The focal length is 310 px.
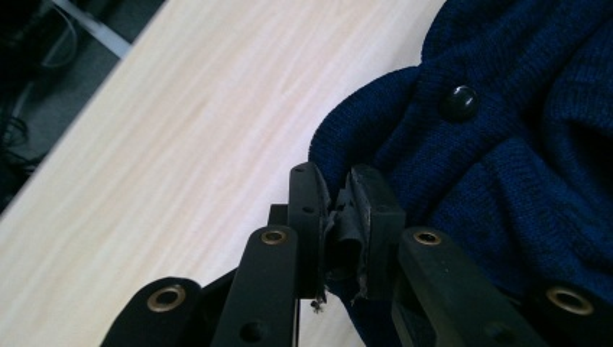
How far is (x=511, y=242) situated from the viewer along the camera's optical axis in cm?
9.1

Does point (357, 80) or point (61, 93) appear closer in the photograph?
point (357, 80)

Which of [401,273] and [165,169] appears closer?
[401,273]

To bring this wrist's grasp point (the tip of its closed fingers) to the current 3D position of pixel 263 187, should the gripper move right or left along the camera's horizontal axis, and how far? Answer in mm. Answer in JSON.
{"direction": "left", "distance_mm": 39}

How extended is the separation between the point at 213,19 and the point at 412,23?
17.2 cm

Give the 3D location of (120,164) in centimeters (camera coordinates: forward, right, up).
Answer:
(26.4, -15.7, 0.8)

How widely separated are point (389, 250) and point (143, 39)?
32.0 cm

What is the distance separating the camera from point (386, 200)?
8.1cm

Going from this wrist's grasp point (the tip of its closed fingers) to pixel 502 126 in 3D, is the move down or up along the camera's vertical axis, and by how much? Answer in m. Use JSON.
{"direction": "up", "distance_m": 0.022}

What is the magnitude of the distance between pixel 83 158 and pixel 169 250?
0.440ft

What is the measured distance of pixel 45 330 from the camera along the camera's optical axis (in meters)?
0.24

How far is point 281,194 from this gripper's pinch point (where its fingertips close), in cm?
10.4

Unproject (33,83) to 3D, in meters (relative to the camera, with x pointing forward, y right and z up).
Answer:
(1.415, -1.239, 0.412)

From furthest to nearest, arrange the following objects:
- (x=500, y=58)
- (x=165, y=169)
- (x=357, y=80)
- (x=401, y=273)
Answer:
(x=165, y=169)
(x=357, y=80)
(x=500, y=58)
(x=401, y=273)

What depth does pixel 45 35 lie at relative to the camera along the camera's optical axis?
58.50 inches

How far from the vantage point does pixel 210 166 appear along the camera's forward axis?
0.24 m

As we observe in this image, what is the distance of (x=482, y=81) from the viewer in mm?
96

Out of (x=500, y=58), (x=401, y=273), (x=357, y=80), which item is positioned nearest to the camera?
(x=401, y=273)

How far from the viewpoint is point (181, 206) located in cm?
23.5

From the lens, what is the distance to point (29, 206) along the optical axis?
284 mm

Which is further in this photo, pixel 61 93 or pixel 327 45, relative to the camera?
pixel 61 93

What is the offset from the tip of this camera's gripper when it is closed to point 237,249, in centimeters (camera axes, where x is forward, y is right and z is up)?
(9.9, -5.6, -4.4)

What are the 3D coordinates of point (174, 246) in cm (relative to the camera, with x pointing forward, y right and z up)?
(22.7, -9.6, -5.3)

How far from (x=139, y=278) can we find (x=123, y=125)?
0.14 m

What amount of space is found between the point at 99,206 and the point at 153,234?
0.07m

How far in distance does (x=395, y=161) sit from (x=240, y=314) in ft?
0.25

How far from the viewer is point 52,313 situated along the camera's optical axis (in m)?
0.24
